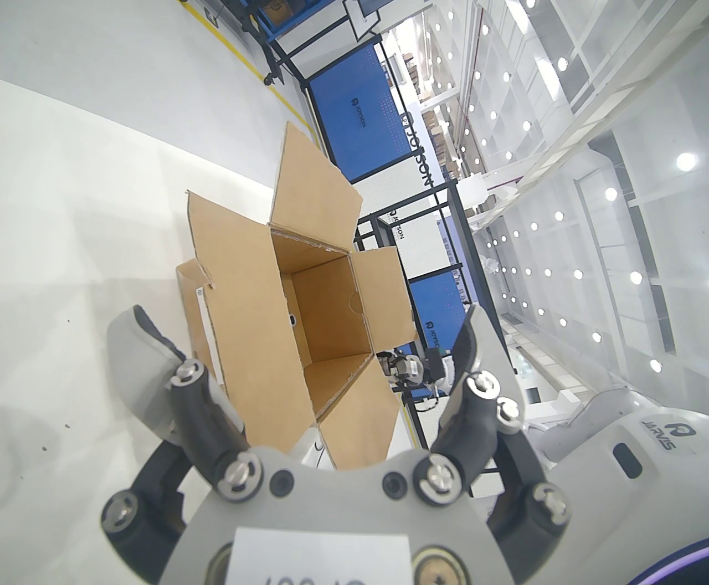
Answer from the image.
Q: How much farther away does point 462,41 sit than point 234,82? Tell me briefly.
A: 2.39 m, approximately.
Q: hey which is further back, point 294,77 or point 448,91
Answer in a sentence.
A: The more distant is point 448,91.
Q: how much farther is point 574,304 compared to point 614,268
Answer in a sentence.
A: It's 0.88 m farther away.
Q: Is the camera more than 2 m away from point 434,299? Return a boolean.
A: true
Q: What distance is there between point 234,82 and point 462,41? Tell me briefly.
A: Estimated: 4.72 m.
